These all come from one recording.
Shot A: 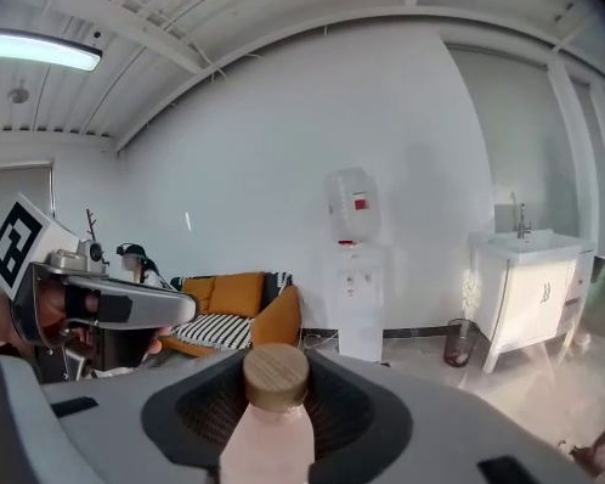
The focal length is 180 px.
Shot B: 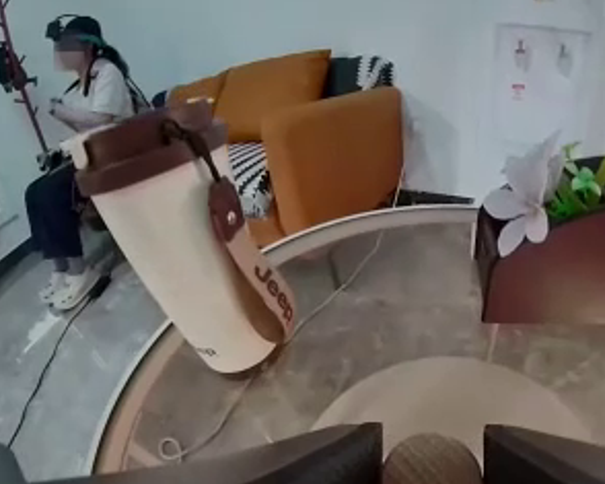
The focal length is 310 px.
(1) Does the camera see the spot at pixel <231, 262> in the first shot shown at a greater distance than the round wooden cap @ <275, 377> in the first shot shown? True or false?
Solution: True.
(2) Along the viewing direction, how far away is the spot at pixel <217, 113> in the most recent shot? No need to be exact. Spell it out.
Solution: One hundred thirty-nine centimetres.
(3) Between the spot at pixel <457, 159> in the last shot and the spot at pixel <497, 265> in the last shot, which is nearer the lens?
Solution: The spot at pixel <497, 265> in the last shot.
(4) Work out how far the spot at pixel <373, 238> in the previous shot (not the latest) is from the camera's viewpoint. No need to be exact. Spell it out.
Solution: One hundred twenty-one centimetres.
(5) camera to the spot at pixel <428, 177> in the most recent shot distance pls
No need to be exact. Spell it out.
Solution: One hundred twenty-four centimetres.
